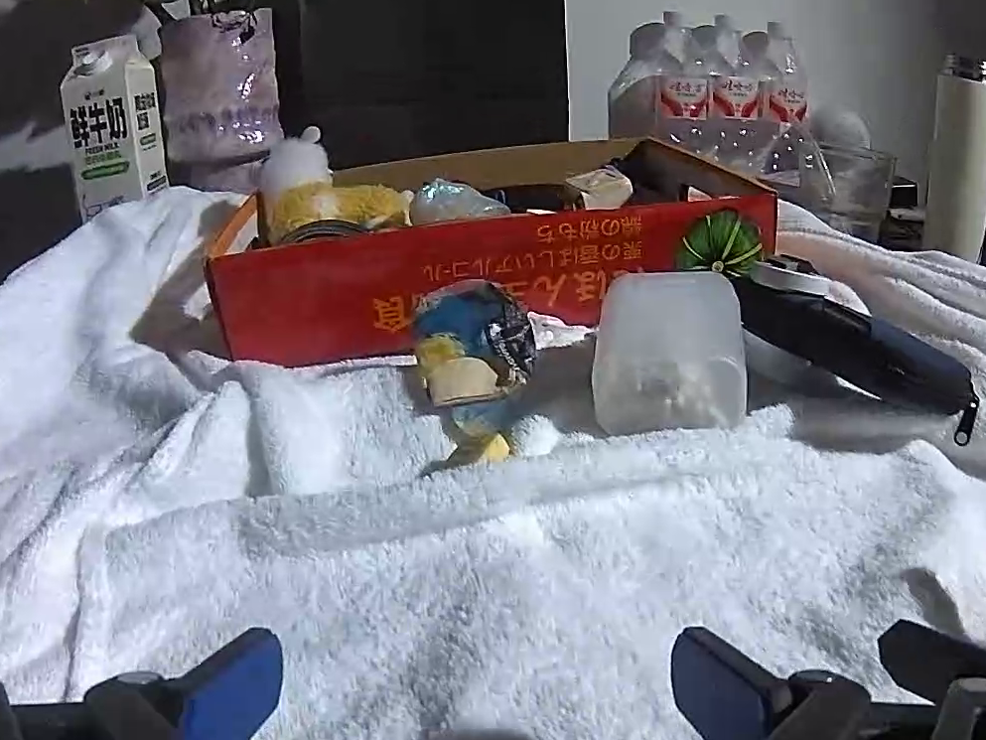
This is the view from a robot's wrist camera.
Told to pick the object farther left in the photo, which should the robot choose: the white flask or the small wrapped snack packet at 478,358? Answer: the small wrapped snack packet
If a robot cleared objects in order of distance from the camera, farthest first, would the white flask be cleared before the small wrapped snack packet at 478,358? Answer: yes
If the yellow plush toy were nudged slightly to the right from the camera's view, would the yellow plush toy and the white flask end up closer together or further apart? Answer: closer together
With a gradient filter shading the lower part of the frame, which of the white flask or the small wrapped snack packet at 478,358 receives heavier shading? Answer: the small wrapped snack packet
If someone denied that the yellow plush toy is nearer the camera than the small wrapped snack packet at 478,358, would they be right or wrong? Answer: right
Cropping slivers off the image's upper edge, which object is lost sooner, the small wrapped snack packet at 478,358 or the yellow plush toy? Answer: the yellow plush toy
